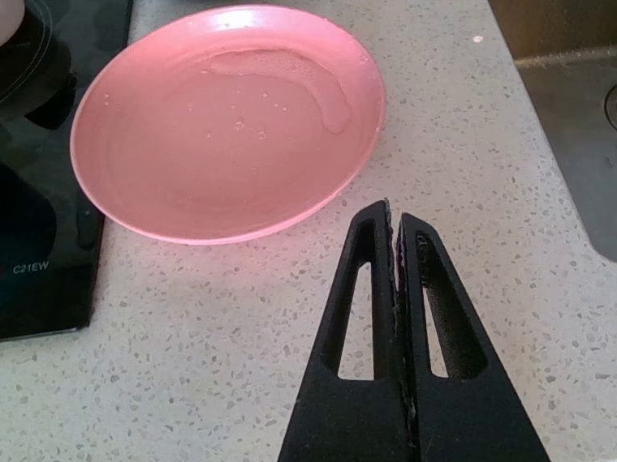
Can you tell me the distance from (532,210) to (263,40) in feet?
0.743

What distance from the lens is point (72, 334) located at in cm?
32.0

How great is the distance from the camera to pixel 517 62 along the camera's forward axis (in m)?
0.682

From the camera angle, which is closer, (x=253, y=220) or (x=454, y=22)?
(x=253, y=220)

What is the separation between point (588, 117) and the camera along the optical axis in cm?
62.4

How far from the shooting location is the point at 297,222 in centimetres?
33.6

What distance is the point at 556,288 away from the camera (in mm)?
290

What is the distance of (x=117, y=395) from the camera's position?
0.297 meters

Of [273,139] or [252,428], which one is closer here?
[252,428]

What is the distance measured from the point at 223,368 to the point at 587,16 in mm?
618

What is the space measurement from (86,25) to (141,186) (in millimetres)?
190

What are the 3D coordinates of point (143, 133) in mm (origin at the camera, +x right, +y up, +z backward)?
(-110, 66, -367)

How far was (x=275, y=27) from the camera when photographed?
0.393 metres

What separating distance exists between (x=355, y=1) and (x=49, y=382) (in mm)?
353

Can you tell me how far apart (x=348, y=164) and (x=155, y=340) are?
0.155 m

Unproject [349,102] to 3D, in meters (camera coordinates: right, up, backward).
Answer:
(0.028, 0.087, -0.364)

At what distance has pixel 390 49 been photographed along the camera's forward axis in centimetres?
40.0

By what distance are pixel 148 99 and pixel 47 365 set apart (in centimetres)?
18.7

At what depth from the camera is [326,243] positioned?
0.324 meters

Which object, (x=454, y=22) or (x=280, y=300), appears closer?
(x=280, y=300)

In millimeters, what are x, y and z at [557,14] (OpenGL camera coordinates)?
(300, 262, -632)
